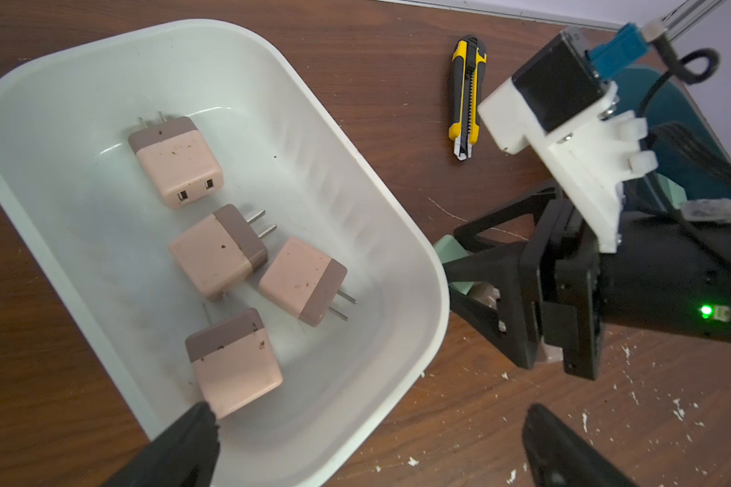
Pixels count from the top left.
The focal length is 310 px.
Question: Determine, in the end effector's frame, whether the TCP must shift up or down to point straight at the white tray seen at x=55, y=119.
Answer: up

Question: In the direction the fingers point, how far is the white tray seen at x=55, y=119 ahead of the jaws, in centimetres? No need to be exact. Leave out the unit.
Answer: 12

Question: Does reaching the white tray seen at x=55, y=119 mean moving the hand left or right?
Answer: left

